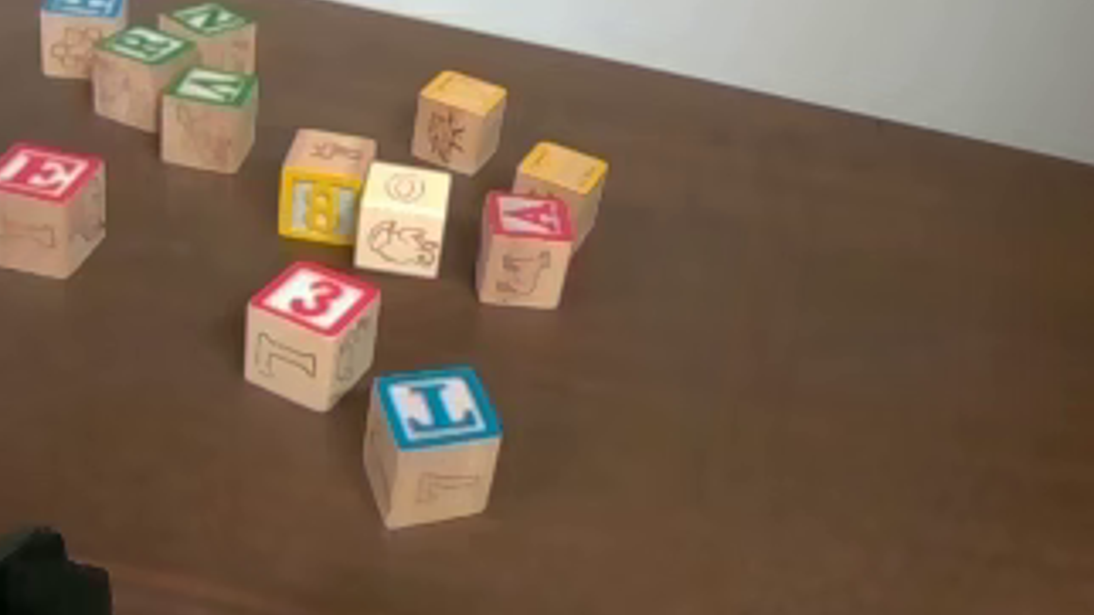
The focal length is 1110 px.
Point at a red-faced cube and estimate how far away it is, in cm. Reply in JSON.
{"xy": [531, 229], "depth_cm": 40.0}
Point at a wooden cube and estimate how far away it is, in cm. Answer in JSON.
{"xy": [39, 191], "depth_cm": 35.2}
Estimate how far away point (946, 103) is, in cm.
63.9
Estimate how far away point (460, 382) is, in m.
0.318
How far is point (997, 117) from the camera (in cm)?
64.4
